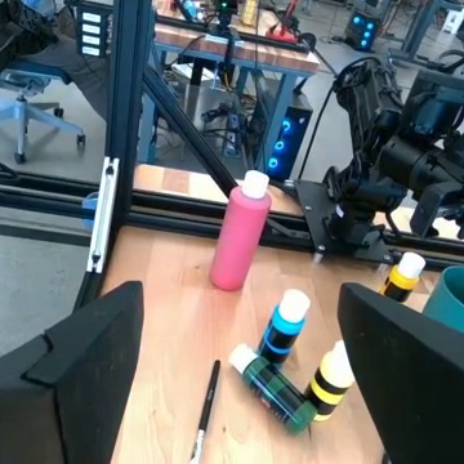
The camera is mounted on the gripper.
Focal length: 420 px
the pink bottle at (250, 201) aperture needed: 4.6cm
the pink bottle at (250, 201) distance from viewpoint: 48.0cm
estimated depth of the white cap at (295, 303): 41.8cm
